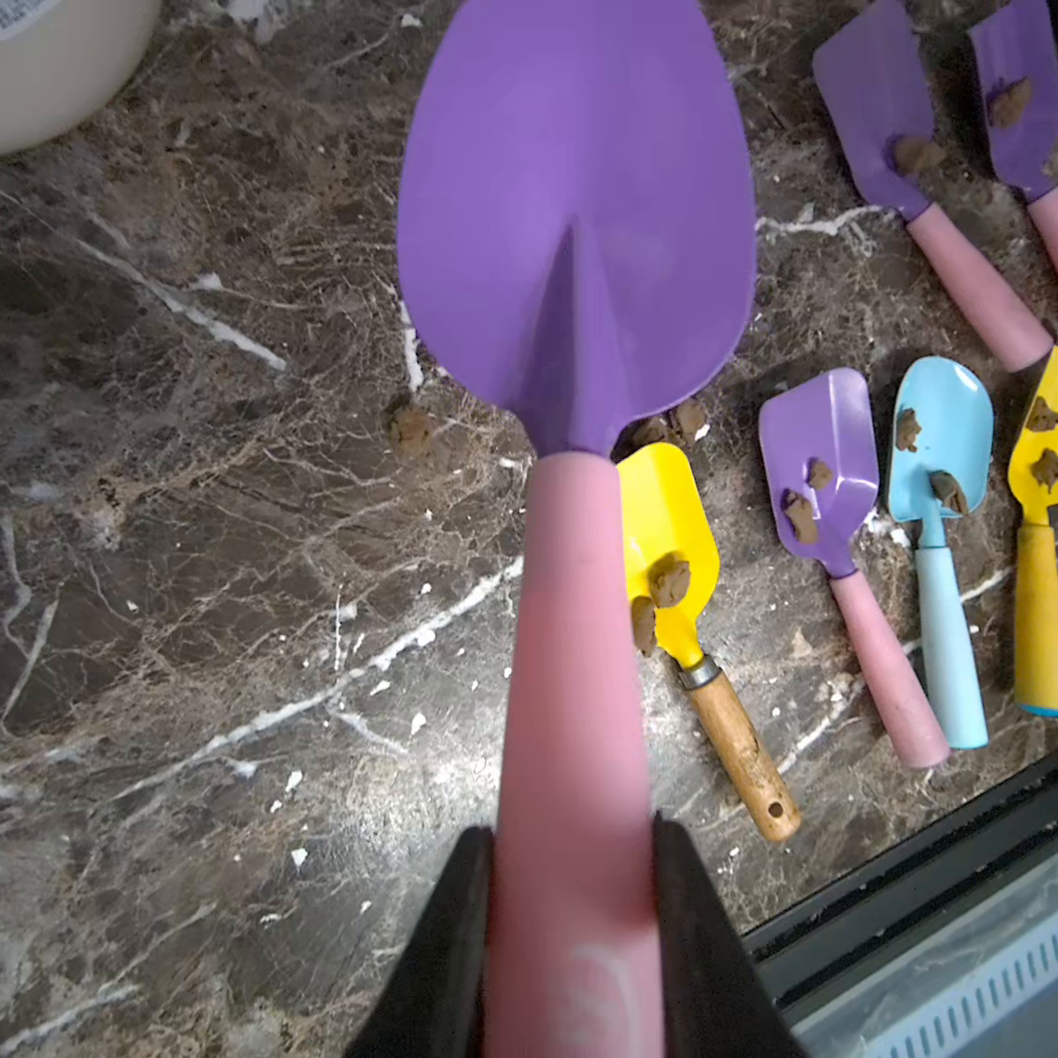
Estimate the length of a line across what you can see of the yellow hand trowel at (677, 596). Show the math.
Physical size ≈ 16.6 cm
Opposite edges: (633, 454), (740, 797)
Apparent size = √((740 - 633)² + (797 - 454)²) = 359 px
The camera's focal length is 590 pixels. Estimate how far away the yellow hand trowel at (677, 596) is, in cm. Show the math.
Depth = focal length · physical size / apparent size = 590 · 16.6 / 359 = 27.3 cm
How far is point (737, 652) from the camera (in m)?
0.31
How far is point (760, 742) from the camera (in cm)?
29.1
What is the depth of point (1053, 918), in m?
0.37
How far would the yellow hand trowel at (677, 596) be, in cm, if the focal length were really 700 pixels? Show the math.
Depth = focal length · physical size / apparent size = 700 · 16.6 / 359 = 32.4 cm
